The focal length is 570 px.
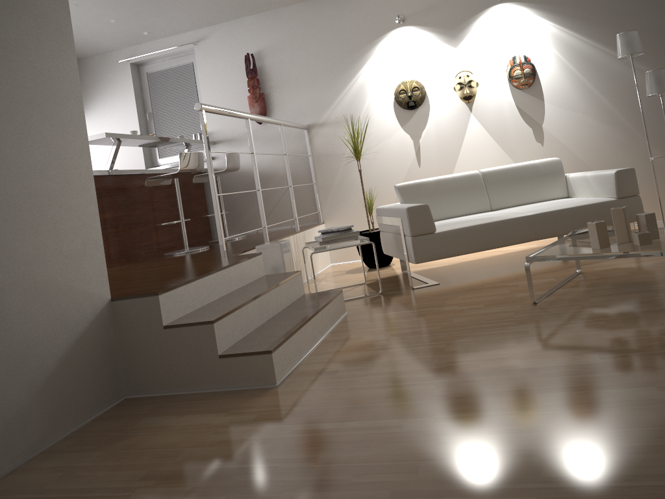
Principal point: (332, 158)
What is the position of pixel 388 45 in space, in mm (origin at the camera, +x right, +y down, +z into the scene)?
(569, -1153, 5825)

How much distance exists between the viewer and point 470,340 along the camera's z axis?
2.58 meters

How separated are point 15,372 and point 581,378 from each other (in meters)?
2.01

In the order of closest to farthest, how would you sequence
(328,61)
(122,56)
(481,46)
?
(481,46), (328,61), (122,56)

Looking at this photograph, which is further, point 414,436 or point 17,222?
point 17,222

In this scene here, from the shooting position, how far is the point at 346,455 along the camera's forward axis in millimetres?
1675

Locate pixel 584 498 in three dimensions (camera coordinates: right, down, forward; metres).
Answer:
(0.57, 0.77, 1.28)

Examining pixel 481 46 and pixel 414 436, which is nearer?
pixel 414 436

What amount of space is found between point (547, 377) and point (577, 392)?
0.16 m

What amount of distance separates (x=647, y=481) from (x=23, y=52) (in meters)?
2.56

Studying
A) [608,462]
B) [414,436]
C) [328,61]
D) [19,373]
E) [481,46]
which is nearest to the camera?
[608,462]

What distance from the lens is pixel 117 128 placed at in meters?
6.67

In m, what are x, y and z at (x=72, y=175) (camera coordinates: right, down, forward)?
(-1.15, 0.07, 2.52)

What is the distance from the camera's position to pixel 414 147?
574 cm

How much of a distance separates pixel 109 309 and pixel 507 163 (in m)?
4.03

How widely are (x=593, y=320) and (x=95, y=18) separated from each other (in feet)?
16.6

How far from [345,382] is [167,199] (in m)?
3.67

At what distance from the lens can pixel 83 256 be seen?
8.19ft

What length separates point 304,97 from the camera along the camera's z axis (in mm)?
6062

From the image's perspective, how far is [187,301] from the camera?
9.08 feet

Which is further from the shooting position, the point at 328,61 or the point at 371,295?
the point at 328,61

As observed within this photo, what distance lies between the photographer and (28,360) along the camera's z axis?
6.96ft

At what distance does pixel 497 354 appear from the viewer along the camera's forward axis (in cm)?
234
